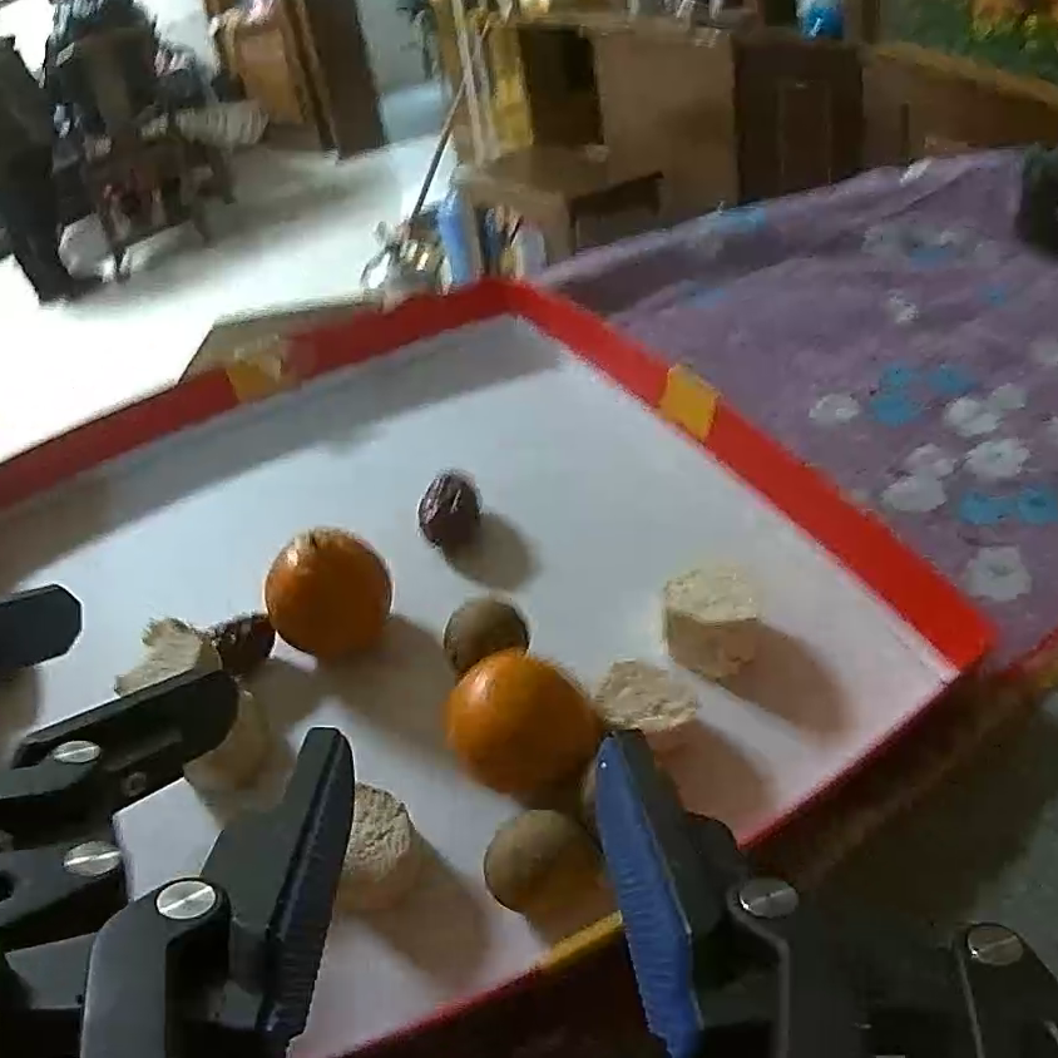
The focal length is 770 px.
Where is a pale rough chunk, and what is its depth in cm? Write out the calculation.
Position in the image: (708, 603)
Edges: (710, 565), (710, 677)
Size in the image = 677 − 565 = 112 px
Physical size ≈ 3.0 cm
Depth = focal length × physical size / size in the image = 770 × 3.0 / 112 = 20.6 cm
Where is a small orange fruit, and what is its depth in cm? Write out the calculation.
Position in the image: (326, 586)
Edges: (272, 565), (384, 621)
Size in the image = √((384 − 272)² + (621 − 565)²) = 125 px
Physical size ≈ 3.3 cm
Depth = focal length × physical size / size in the image = 770 × 3.3 / 125 = 20.3 cm
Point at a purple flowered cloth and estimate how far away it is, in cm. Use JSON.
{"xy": [1036, 416], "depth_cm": 25.2}
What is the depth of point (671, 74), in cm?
129.3
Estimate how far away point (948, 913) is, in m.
0.134
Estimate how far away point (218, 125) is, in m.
2.676
